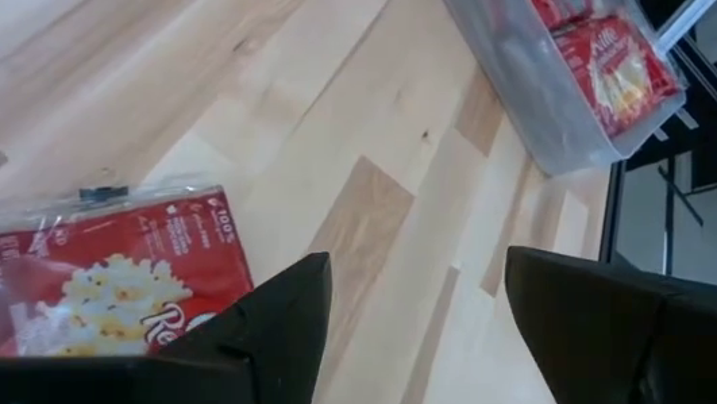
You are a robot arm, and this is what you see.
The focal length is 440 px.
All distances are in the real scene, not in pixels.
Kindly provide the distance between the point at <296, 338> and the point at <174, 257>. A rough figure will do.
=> 5 inches
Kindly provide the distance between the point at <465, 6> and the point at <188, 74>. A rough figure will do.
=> 9 inches
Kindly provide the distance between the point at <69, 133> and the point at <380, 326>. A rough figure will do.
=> 7 inches
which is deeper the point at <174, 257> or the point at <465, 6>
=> The point at <465, 6>
